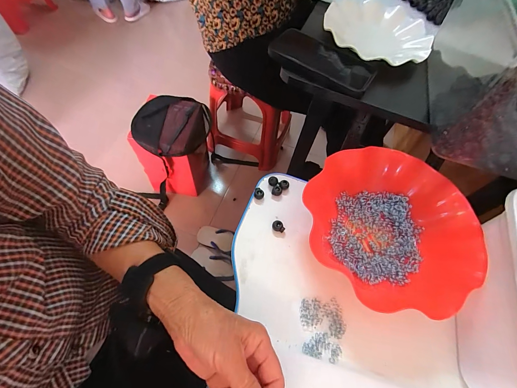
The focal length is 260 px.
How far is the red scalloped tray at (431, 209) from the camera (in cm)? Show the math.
Edges: (309, 235), (484, 235)
Physical size ≈ 24.5 cm
Size in the image = 484 - 309 = 175 px
Distance = focal length × physical size / size in the image = 260 × 24.5 / 175 = 36.4 cm
